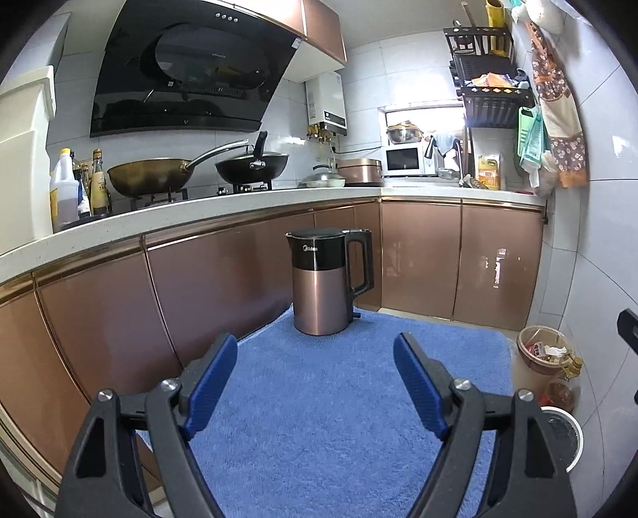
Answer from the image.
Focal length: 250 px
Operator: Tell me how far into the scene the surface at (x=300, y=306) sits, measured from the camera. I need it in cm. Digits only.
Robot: 57.9
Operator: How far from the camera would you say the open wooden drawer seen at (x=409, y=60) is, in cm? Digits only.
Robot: no open wooden drawer in this image
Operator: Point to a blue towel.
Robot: (x=331, y=399)
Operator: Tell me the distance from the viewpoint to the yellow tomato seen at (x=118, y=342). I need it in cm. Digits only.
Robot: no yellow tomato in view
